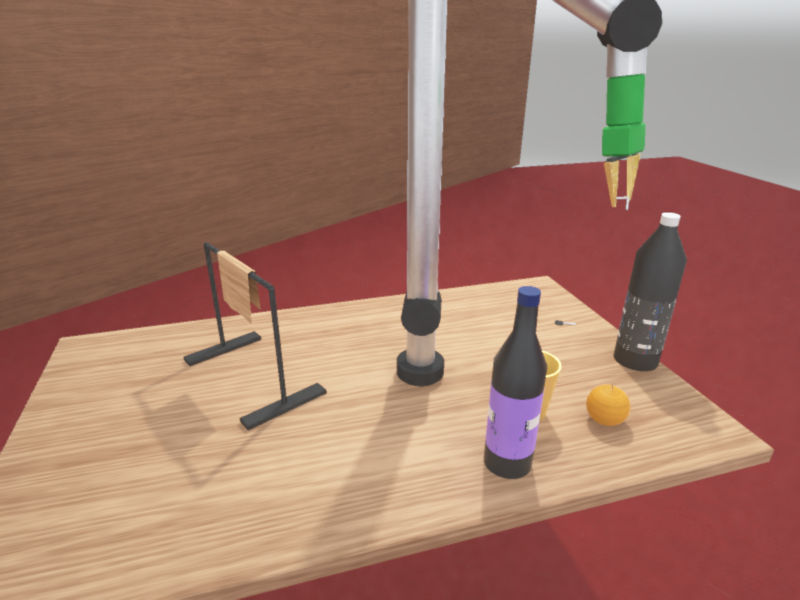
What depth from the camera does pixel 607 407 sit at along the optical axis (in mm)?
888

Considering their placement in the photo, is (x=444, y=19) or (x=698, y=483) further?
(x=698, y=483)

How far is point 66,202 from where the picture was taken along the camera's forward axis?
8.730ft

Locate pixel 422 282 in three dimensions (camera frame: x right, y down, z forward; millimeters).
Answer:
(40, -31, 938)

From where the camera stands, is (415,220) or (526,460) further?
(415,220)

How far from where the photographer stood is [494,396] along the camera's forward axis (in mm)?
769

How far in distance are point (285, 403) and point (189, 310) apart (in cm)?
208.1

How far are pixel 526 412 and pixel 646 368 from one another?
443 mm

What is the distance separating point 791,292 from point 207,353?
3291mm

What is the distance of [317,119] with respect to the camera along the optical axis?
3.651m

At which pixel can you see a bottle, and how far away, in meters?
(516,393), 0.740 meters

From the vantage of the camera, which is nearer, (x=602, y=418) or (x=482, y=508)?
(x=482, y=508)

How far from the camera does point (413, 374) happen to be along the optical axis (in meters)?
1.006

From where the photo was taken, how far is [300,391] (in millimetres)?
984

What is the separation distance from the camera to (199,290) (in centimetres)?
303.3

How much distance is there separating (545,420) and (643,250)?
0.368m

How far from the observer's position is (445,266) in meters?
3.358

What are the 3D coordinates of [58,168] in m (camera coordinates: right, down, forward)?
(-1.659, -0.639, 2.589)
